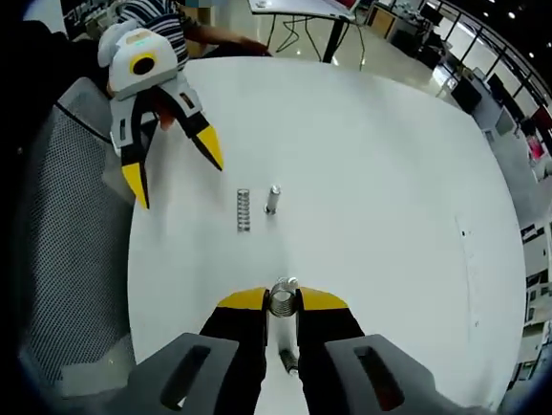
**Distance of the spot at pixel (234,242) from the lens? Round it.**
24 cm.

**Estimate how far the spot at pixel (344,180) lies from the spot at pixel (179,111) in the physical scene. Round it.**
24 cm.

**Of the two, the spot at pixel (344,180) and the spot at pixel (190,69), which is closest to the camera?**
The spot at pixel (344,180).

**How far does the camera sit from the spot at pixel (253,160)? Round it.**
28 cm.

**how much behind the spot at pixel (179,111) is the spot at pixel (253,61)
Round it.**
21 cm.

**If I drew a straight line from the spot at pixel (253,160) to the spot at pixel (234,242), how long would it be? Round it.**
12 cm.

